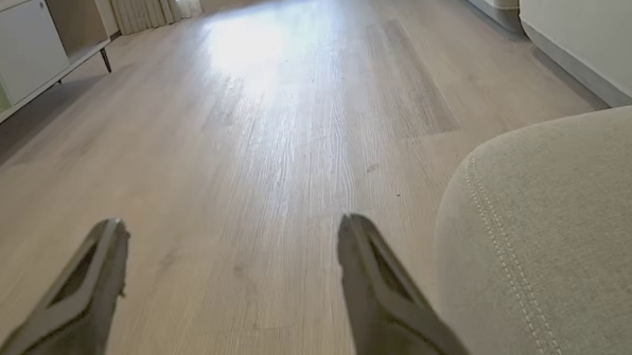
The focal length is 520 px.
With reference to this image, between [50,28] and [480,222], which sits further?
[50,28]

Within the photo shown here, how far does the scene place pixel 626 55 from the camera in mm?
1051

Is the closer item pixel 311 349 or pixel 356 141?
pixel 311 349

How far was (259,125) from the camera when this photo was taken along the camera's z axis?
5.145ft

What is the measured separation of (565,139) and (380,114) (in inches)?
39.84

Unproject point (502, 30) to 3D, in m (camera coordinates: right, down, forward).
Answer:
(0.614, -0.495, 1.867)

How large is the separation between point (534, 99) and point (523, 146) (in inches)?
37.84

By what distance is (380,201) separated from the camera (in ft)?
3.59

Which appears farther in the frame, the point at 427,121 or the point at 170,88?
the point at 170,88

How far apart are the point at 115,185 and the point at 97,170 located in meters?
0.17

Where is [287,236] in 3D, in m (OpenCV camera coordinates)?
(-0.058, 0.118, 1.049)

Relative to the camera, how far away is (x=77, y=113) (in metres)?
2.06

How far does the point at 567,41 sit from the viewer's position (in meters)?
1.30

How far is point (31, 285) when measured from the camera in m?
1.05

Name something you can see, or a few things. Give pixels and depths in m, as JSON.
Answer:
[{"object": "seat", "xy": [611, 254], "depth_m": 0.335}, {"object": "floor", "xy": [239, 116], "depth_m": 1.667}]

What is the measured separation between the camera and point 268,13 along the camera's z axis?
3.02 m

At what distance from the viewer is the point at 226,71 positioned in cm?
215.0

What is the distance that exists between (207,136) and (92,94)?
1.03 meters
